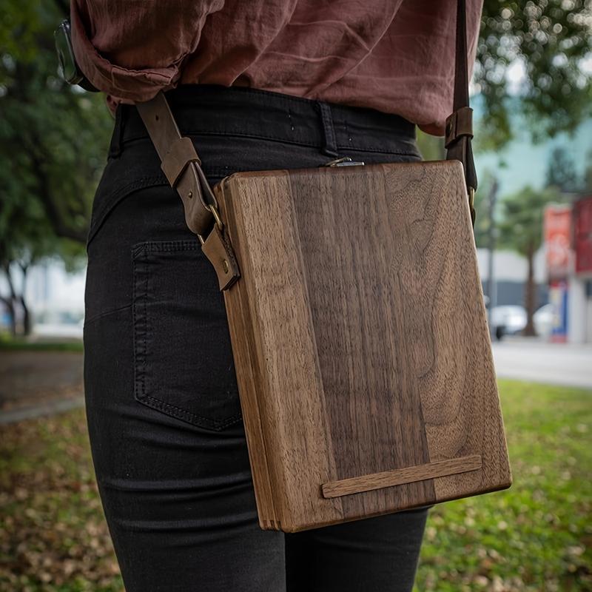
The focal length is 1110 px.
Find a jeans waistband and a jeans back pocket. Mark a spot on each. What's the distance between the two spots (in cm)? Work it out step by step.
Jeans waistband: at (271, 120), depth ≈ 93.5 cm
Jeans back pocket: at (182, 336), depth ≈ 90.3 cm
Gap across the image ≈ 19.5 cm
Depth gap = 93.5 - 90.3 = 3.2 cm
Straight-line distance = sqrt(gap across the image^2 + depth gap^2) = sqrt(19.5^2 + 3.2^2) = 19.8 cm
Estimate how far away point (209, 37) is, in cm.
89.7
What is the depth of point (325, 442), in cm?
83.7
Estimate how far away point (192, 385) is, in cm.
89.8
